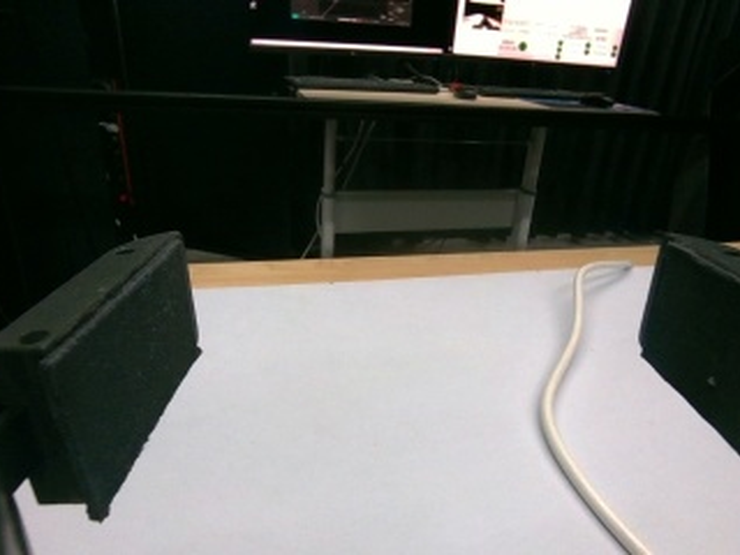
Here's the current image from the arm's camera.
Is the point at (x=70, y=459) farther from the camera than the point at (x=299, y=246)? No.
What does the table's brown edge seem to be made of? Wood or a wood-like material.
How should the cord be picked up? Pinch it gently across its width.
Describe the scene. Two dark gripper fingers reach over a white surface with a light brown edge, and a pale cord lies across it near the right finger. Behind it, a desk holds keyboards and lit screens in a dark room with black curtains.
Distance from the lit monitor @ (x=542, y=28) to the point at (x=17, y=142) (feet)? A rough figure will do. The distance is about 5 feet.
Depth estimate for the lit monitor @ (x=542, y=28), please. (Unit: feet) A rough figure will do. It's roughly 5 feet from the lens.
